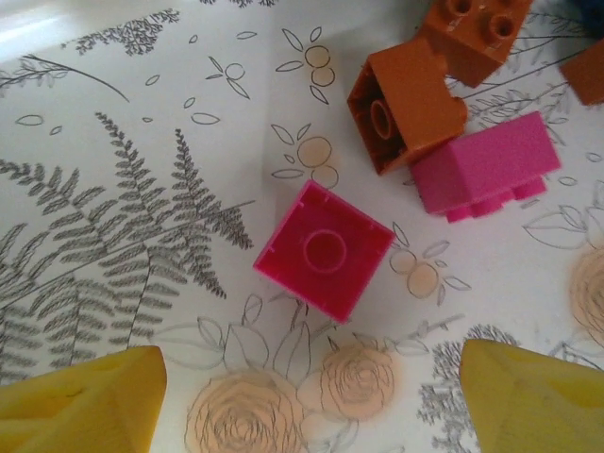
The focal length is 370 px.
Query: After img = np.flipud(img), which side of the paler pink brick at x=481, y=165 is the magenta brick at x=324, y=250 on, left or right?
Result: left
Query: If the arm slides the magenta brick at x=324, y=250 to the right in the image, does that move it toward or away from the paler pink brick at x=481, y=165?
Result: toward
